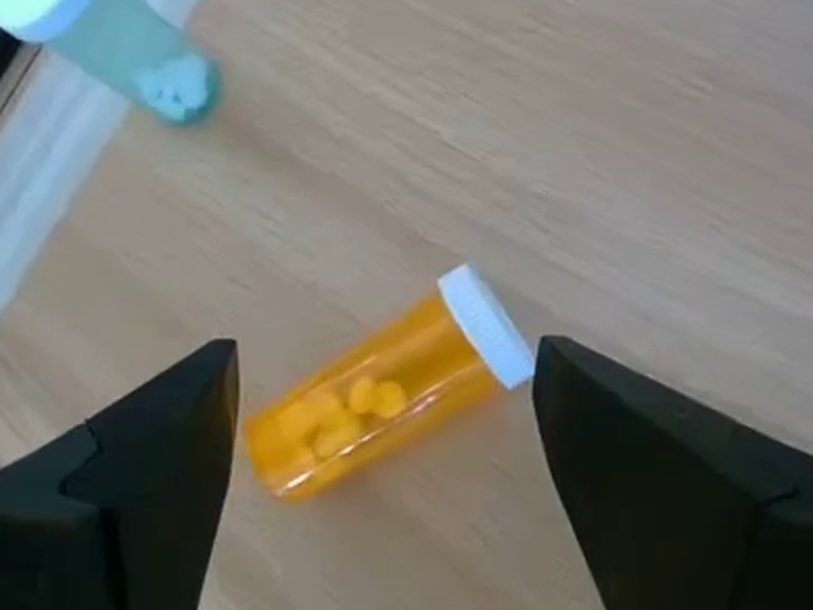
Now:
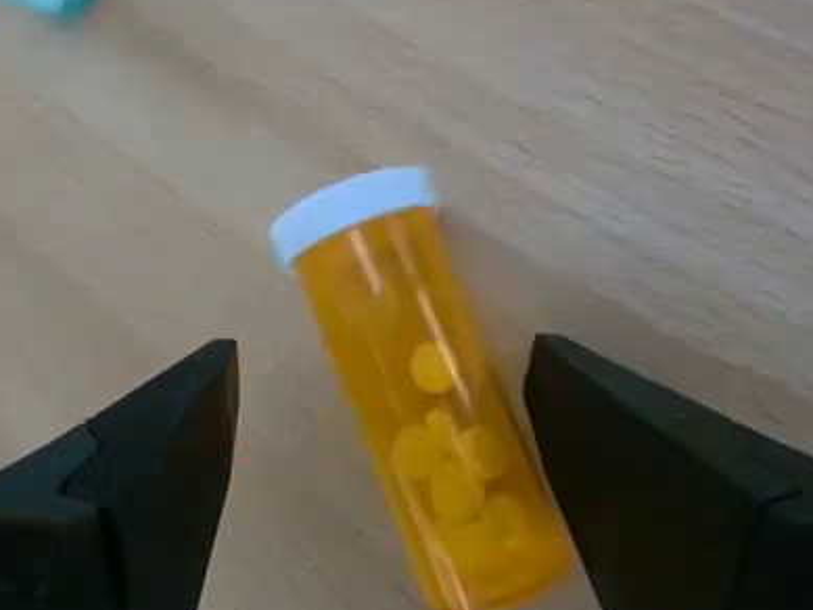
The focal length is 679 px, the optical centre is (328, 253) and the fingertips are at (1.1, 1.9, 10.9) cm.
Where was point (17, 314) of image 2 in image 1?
[143, 351]
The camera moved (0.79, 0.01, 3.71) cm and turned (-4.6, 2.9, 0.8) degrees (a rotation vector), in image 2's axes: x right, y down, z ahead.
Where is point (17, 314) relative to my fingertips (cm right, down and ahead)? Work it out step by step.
Same point in image 1: (143, 351)
Lens distortion: small
With the camera's turn undone = (143, 351) rotated by (4.6, -2.9, -0.8) degrees = (108, 300)
Disparity in x = 108 − 17 = 91 px
Pixels from centre = 108 − 328 = -220 px
Depth = (focal length × move right − pixels from centre × move ahead) ÷ disparity = (679 × 0.79 − (-220) × 3.71) ÷ 91 = (536.41 − (-816.2)) ÷ 91 = 1352.61 ÷ 91 = 14.9 cm
Right of the camera = (x − centre x) × depth ÷ focal length = (17 − 328) × 14.9 ÷ 679 = -6.8 cm
Down from the camera = (y − centre y) × depth ÷ focal length = (314 − 253) × 14.9 ÷ 679 = 1.3 cm
Offset = (right, down, depth) − fingertips = (-6.8, 1.3, 14.9) − (1.1, 1.9, 10.9) = (-7.9, -0.6, 4.0) cm
Between the fingers? no
